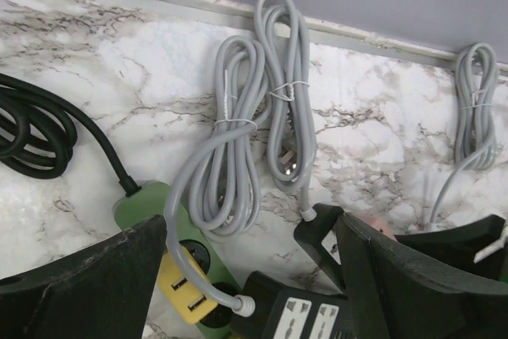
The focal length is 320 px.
(1) If a robot correctly reported which side of the yellow plug near <190, 302> the black cube socket near <298, 321> is on, what did it report, right or left? Return JSON.
Solution: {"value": "right"}
(2) Seen from the camera, in which direction would pushing the black cube socket near <298, 321> sideways first bring it nearer to the yellow plug near <190, 302>: right or left? Return JSON.
Solution: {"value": "left"}
